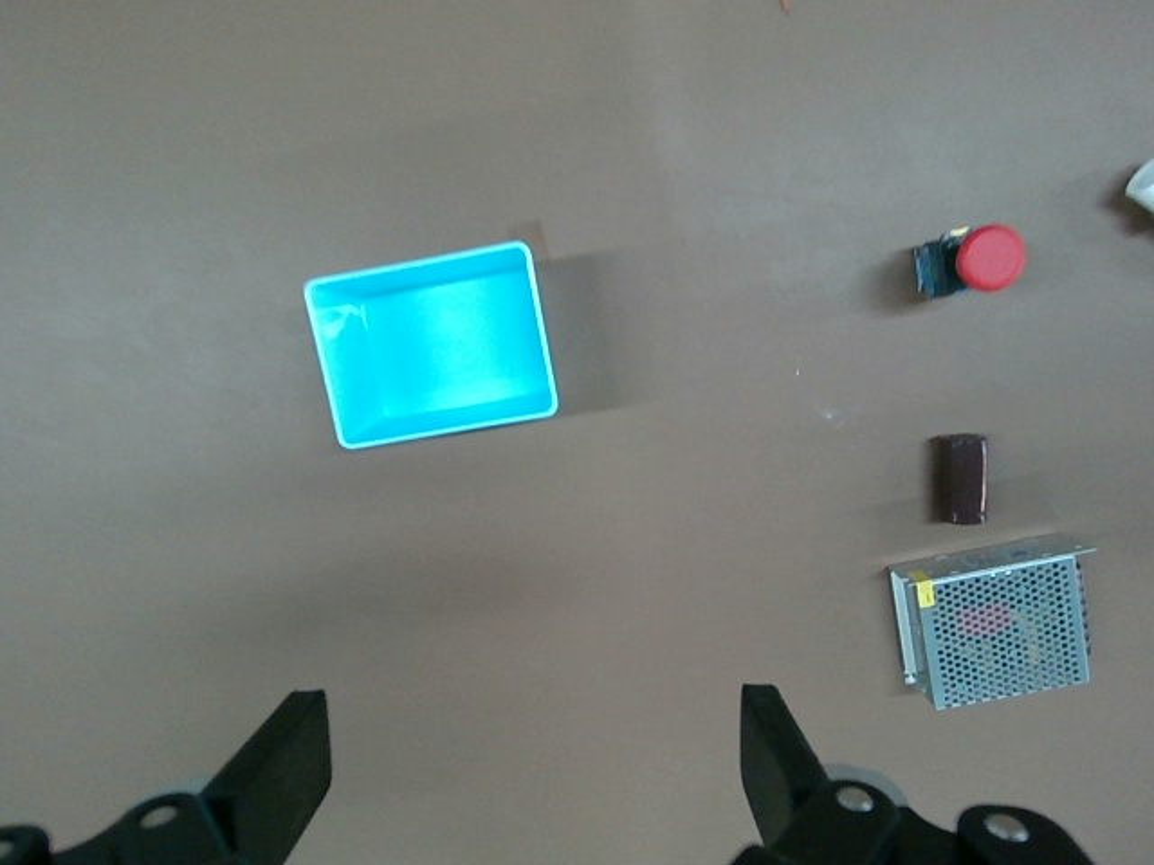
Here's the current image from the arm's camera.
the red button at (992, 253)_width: 41 mm
